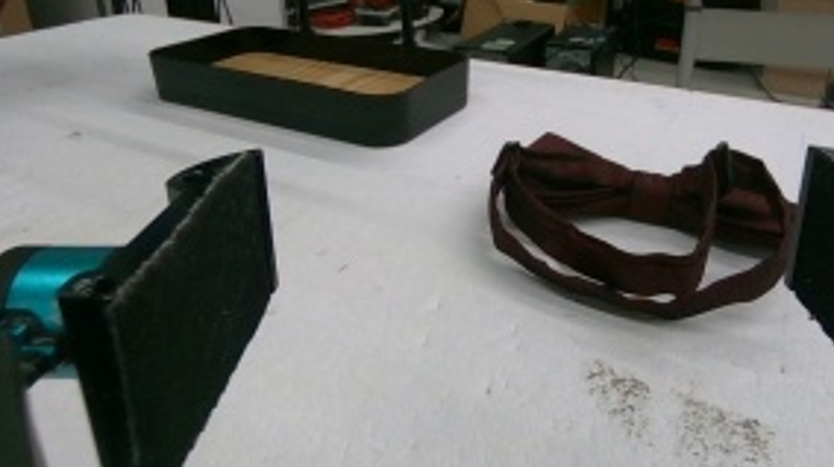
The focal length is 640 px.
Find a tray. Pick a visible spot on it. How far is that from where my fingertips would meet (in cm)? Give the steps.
Where the fingertips would meet: at (514, 194), depth ≈ 11.2 cm
Tray: at (353, 92), depth ≈ 33.6 cm
Ahead = object depth − fingertip depth = 33.6 − 11.2 = 22.4 cm
Right of the fingertips ≈ -6.7 cm
Down from the fingertips ≈ -4.1 cm
Total distance = √(ahead² + right² + down²) = √(22.4² + (-6.7)² + (-4.1)²) = 23.7 cm
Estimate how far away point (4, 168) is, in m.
0.32
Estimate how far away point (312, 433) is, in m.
0.17
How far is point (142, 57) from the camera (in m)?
0.52
